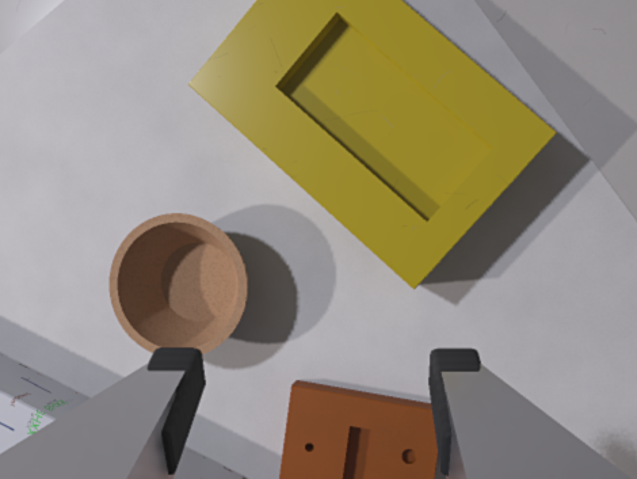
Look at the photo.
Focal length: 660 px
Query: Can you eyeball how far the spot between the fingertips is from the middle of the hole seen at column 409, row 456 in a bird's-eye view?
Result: approximately 7.8 cm
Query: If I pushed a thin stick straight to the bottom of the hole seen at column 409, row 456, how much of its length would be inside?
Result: approximately 0.4 cm
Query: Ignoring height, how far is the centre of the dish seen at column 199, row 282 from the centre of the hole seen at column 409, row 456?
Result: approximately 13.6 cm
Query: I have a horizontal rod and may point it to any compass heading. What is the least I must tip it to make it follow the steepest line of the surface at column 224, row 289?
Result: approximately 0°
